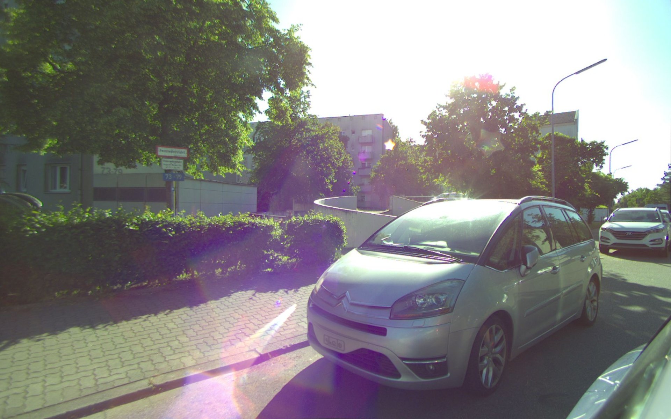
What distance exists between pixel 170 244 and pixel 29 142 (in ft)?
21.1

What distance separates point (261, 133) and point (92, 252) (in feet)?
71.8

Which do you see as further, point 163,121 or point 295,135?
point 295,135

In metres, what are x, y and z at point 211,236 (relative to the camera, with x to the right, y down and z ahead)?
(-2.14, 0.53, 6.23)

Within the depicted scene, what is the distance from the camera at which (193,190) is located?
1454cm

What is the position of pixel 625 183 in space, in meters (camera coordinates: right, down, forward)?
(30.40, -2.15, 35.89)

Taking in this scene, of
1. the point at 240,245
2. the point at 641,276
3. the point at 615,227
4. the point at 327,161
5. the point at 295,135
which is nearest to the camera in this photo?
the point at 240,245

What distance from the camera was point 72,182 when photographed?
601 inches

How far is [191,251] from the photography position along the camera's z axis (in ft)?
19.7

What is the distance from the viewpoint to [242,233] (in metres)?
6.66

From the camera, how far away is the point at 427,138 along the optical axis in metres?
15.0

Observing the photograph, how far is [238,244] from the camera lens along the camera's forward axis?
6.63 meters

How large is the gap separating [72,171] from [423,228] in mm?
16945

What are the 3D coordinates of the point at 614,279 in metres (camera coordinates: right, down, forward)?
(5.97, 1.51, 7.31)

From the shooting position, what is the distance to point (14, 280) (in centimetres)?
463

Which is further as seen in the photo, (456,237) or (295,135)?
(295,135)

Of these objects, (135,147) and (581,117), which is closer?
(135,147)

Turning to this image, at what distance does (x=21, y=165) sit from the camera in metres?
16.7

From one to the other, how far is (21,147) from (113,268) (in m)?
6.28

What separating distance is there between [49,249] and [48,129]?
17.3 ft

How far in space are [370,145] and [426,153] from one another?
46.4 m

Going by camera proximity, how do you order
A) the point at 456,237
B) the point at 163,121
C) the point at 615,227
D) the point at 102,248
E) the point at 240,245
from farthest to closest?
the point at 615,227
the point at 163,121
the point at 240,245
the point at 102,248
the point at 456,237

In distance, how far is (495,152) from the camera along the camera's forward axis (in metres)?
13.7
